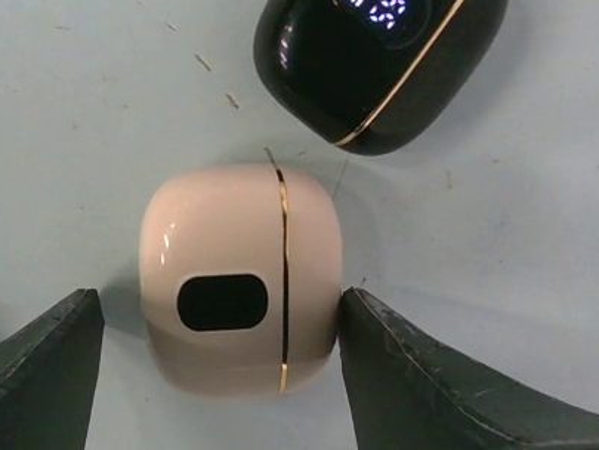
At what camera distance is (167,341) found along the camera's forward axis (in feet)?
0.43

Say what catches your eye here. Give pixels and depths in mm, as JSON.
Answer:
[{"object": "charging case", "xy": [234, 299], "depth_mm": 132}]

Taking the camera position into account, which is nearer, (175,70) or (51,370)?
(51,370)

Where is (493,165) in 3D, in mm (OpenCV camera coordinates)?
(48, -15, 169)

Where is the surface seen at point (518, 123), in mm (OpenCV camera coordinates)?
(54, -26, 169)

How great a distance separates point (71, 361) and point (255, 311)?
0.04 metres

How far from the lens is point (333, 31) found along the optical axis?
0.420 feet

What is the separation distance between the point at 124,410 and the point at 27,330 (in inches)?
2.19

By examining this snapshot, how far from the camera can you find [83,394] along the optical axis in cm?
12.3

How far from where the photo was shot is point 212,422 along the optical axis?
0.534 ft

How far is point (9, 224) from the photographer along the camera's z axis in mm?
137

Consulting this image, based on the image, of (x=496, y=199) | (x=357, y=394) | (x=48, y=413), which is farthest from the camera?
(x=496, y=199)

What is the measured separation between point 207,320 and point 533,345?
100mm

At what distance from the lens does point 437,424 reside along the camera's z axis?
0.277 ft

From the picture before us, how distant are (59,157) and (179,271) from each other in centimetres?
3.9

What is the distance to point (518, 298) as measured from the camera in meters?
0.18

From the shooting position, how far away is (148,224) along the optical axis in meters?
0.13

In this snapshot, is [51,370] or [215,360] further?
[215,360]
